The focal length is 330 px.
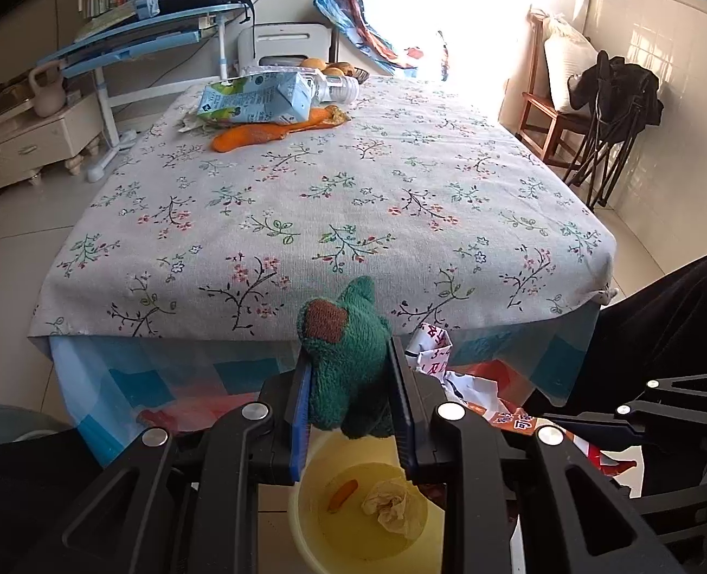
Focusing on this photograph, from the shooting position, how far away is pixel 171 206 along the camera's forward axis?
23.7cm

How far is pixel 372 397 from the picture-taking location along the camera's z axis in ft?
0.36

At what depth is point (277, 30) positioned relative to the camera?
942mm

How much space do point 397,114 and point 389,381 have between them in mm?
395

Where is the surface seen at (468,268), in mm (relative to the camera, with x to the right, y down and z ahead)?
(76, -12, 214)

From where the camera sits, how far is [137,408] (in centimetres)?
26.9

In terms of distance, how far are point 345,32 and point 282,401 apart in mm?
1275

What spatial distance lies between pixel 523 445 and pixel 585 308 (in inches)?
9.80

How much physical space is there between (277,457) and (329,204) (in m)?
0.21

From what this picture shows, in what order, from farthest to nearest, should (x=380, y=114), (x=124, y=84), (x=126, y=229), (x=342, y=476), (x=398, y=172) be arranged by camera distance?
(x=124, y=84)
(x=342, y=476)
(x=380, y=114)
(x=398, y=172)
(x=126, y=229)

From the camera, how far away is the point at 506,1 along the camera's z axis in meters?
0.89

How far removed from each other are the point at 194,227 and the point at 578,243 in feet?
0.99

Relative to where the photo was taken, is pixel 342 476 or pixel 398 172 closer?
pixel 398 172

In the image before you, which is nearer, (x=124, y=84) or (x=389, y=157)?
(x=389, y=157)

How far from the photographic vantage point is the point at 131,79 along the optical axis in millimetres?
1060

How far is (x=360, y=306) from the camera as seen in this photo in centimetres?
12.2

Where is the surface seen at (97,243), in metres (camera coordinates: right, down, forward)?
(-0.195, -0.030, 0.199)

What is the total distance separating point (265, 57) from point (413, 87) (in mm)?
862

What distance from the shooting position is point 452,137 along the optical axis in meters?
0.36

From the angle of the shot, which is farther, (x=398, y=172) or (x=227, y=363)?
(x=398, y=172)

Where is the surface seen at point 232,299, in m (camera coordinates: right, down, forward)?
(-0.074, 0.008, 0.198)

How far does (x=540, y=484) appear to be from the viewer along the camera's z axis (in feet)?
0.17

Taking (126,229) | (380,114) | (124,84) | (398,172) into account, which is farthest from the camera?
(124,84)
